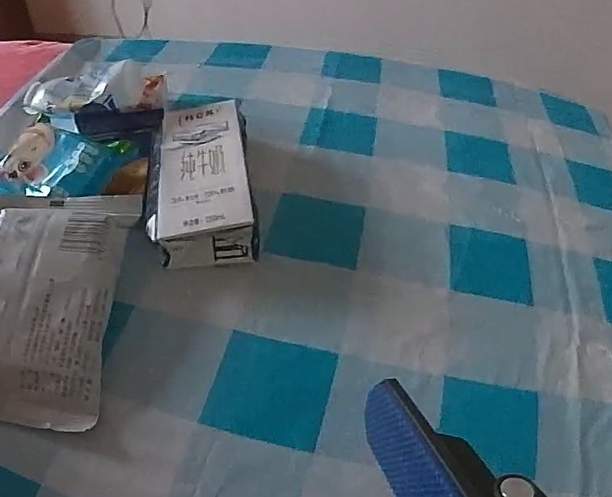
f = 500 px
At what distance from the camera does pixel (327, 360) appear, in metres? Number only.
0.247

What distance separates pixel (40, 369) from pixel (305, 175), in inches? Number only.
8.4

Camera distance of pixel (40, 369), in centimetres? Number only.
20.8

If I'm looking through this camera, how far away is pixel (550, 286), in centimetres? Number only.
29.0

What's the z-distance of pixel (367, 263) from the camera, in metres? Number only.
0.293

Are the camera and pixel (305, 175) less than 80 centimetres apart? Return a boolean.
True

